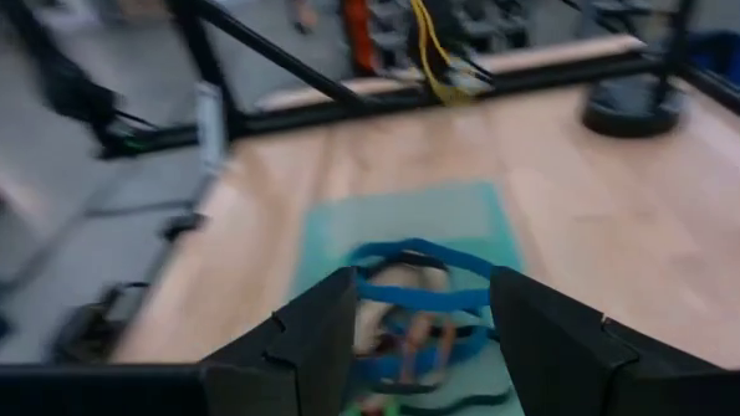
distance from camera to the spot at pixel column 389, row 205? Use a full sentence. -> From the viewpoint of this photo, the spot at pixel column 389, row 205 is 43.5 cm away.
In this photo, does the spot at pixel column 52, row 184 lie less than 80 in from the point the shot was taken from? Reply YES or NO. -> NO
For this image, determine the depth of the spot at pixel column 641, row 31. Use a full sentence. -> In this image, the depth of the spot at pixel column 641, row 31 is roughly 258.9 cm.
